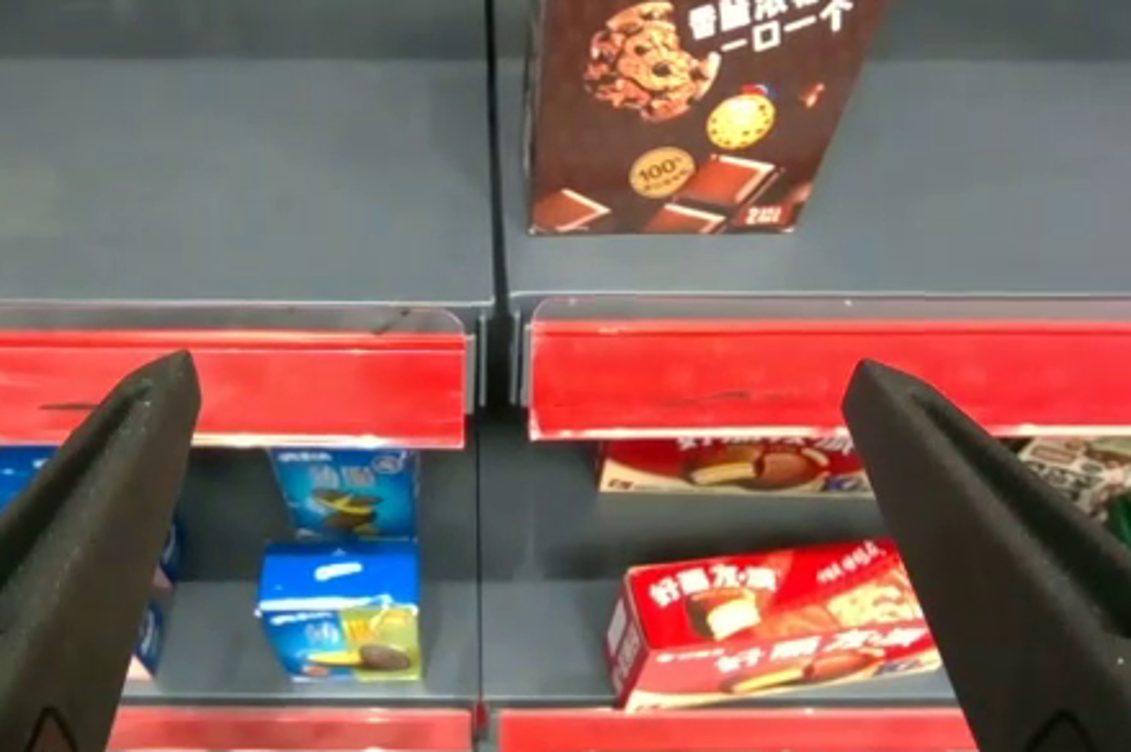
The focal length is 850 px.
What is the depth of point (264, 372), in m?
0.270
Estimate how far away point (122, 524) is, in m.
0.094
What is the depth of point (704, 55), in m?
0.235
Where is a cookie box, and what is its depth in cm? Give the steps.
Pixel: (704, 75)
Endpoints: (529, 90), (848, 90)
Size in the image = 848 - 529 = 319 px
True size: about 9.2 cm
Distance from the camera = focal length * true size / size in the image = 850 * 9.2 / 319 = 24.5 cm
